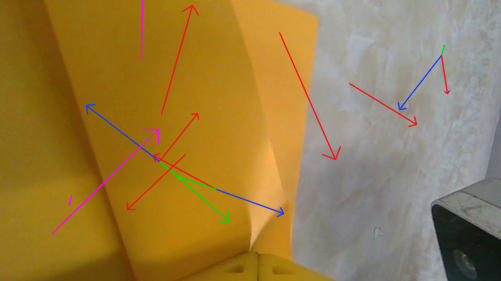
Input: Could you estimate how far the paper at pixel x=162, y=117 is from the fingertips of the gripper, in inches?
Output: 2.1 in.
